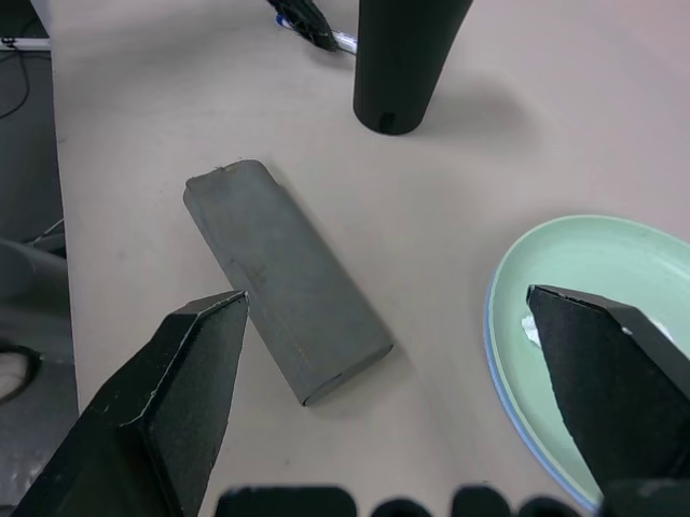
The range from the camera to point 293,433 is 226 mm.
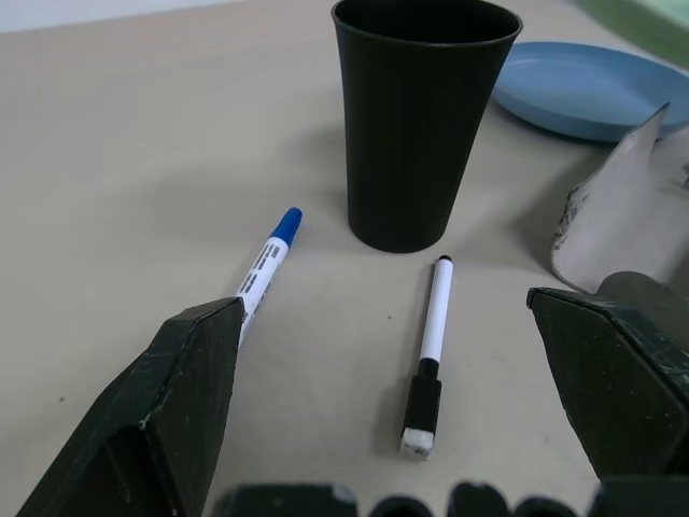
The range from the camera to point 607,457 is 74 mm.
